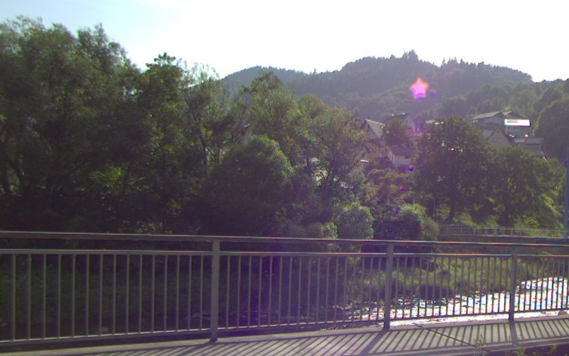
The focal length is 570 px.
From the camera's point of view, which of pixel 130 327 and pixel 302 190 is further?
pixel 302 190

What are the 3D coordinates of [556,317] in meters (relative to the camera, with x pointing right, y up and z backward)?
(4.37, -2.14, -8.42)

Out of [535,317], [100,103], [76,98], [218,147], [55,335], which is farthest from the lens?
[218,147]

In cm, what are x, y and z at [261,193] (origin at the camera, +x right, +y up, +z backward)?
(-165, -124, -4613)

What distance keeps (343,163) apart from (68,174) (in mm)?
25070

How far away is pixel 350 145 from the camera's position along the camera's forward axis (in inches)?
1983

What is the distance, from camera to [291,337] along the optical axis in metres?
6.67

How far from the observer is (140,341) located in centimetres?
654

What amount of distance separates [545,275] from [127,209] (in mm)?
35097

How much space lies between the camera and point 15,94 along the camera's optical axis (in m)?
37.1

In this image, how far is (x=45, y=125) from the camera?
3920cm

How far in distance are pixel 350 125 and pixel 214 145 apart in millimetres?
12462

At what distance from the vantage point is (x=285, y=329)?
23.3ft

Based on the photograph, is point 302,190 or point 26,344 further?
point 302,190

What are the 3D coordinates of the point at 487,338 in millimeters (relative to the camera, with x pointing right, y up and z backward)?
(2606, -1974, -6840)

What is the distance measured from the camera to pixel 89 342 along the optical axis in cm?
636

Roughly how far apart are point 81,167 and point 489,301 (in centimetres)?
3806

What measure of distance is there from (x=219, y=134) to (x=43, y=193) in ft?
41.4

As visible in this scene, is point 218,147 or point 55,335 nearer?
point 55,335

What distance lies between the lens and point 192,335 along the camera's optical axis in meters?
6.77

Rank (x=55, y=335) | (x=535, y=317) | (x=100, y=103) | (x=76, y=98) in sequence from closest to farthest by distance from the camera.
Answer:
(x=55, y=335) → (x=535, y=317) → (x=76, y=98) → (x=100, y=103)

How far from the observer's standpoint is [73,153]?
42.1m

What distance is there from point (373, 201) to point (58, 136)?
32.5 metres
